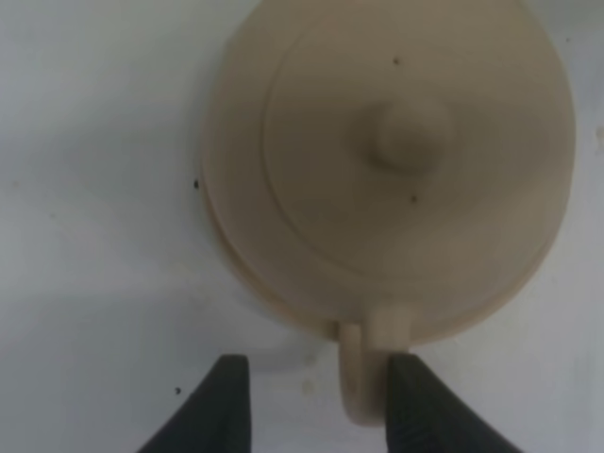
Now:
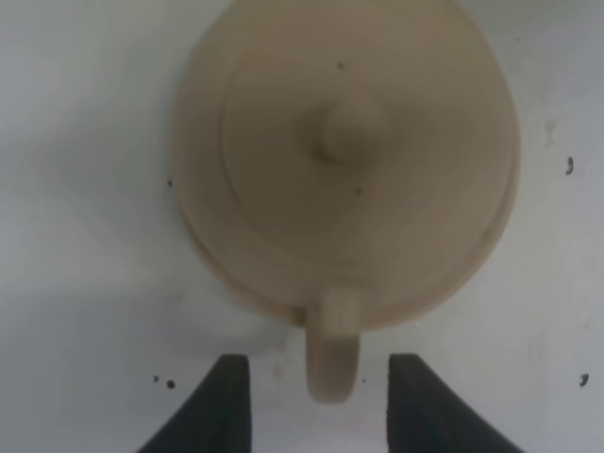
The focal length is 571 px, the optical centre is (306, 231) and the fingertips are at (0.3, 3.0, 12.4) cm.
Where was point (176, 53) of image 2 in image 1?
[203, 49]
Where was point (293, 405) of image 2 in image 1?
[321, 421]
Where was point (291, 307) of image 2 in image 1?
[326, 320]
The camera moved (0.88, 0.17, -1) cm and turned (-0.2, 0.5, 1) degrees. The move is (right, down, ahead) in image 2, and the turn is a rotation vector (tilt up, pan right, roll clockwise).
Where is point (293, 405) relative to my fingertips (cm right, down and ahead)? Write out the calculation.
Match in image 1: (321, 421)
Lens distortion: small
With the camera's turn undone = (321, 421) rotated by (0.2, -0.5, -1) degrees = (319, 419)
Parallax in x = 319 - 293 = 26 px
Pixels from centre = 319 - 306 = 13 px
Depth = (focal length × move right - pixels from centre × move ahead) / parallax = (571 × 0.88 - 13 × (-1)) / 26 = (502.48 - (-13)) / 26 = 515.48 / 26 = 19.8 cm
Right of the camera = (x - centre x) × depth / focal length = (293 - 306) × 19.8 / 571 = -0.5 cm
Down from the camera = (y - centre y) × depth / focal length = (405 - 231) × 19.8 / 571 = 6.0 cm
Offset = (right, down, depth) - fingertips = (-0.5, 6.0, 19.8) - (0.3, 3.0, 12.4) = (-0.8, 3.0, 7.4) cm
Between the fingers? no
